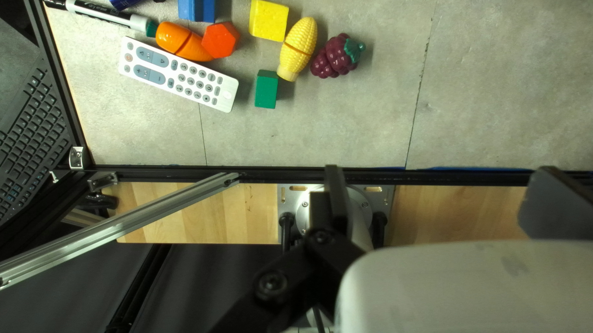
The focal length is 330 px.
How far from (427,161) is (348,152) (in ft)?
0.406

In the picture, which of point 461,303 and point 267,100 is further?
point 267,100

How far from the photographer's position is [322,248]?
0.101 m

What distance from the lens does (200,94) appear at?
0.430 metres

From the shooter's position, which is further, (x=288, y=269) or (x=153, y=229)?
(x=153, y=229)

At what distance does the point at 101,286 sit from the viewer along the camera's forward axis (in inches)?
39.79

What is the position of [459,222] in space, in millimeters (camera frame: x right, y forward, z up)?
(280, 566, -95)

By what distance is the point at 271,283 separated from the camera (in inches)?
3.74

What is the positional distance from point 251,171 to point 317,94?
15.6 cm

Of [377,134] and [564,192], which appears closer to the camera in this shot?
[564,192]

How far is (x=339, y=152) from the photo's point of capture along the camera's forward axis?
499 mm

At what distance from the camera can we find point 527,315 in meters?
0.064

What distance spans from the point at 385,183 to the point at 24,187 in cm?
57.4

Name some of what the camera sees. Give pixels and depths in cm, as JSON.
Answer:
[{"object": "toy corn", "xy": [297, 49], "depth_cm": 39.2}]

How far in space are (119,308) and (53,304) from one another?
0.207 m

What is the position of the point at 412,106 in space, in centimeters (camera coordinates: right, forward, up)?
(16.5, 46.5, 8.5)

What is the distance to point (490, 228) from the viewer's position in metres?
0.573

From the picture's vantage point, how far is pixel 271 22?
1.271 feet
